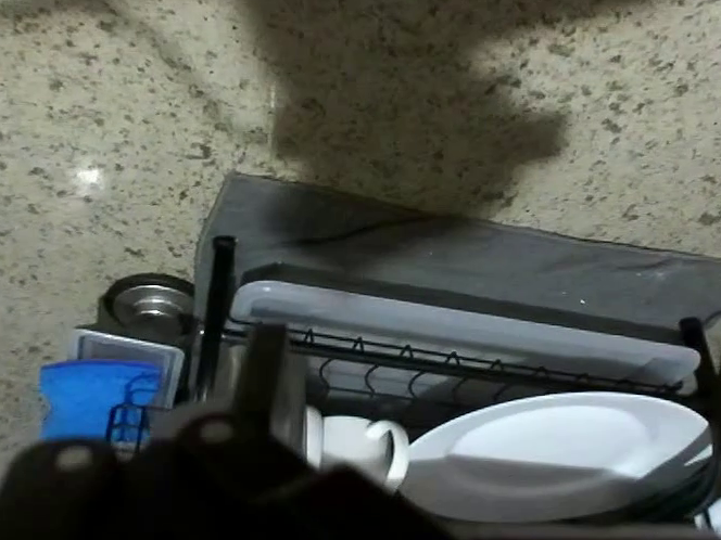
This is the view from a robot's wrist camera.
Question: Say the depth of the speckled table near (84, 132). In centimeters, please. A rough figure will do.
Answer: The camera sees the speckled table near (84, 132) at a depth of 50 cm.

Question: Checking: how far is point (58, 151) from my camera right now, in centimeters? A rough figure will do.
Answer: In camera coordinates, point (58, 151) has a depth of 51 cm.

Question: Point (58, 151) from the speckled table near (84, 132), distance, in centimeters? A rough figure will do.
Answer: The Euclidean distance from point (58, 151) to the speckled table near (84, 132) measures 3 cm.

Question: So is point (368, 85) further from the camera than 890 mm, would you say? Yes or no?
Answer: No

